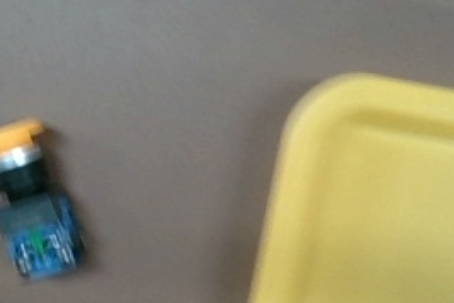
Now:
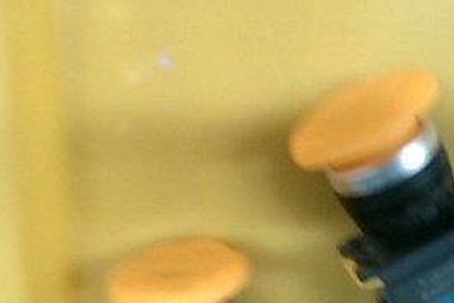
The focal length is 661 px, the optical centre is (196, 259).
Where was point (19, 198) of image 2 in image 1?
[295, 238]
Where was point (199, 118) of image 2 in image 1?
[384, 216]
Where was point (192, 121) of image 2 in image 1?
[380, 217]
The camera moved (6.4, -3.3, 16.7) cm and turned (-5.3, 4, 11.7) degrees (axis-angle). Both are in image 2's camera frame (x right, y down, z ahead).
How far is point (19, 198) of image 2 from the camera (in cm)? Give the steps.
Same point in image 1: (295, 238)
Lens distortion: small
With the camera's turn undone = (295, 238) rotated by (5.3, -4, -11.7) degrees = (237, 162)
Parallax in x = 237 - 19 = 218 px
Pixels from centre = 237 - 196 = 41 px
Depth = (focal length * move right - pixels from centre * move ahead) / parallax = (661 * 6.4 - 41 * 16.7) / 218 = (4230.4 - 684.7) / 218 = 3545.7 / 218 = 16.3 cm
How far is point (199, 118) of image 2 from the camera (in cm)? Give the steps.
Same point in image 1: (384, 216)
Lens distortion: small
With the camera's turn undone = (384, 216) rotated by (5.3, -4, -11.7) degrees = (319, 123)
Parallax in x = 319 - 199 = 120 px
Pixels from centre = 319 - 196 = 123 px
Depth = (focal length * move right - pixels from centre * move ahead) / parallax = (661 * 6.4 - 123 * 16.7) / 120 = (4230.4 - 2054.1) / 120 = 2176.3 / 120 = 18.1 cm
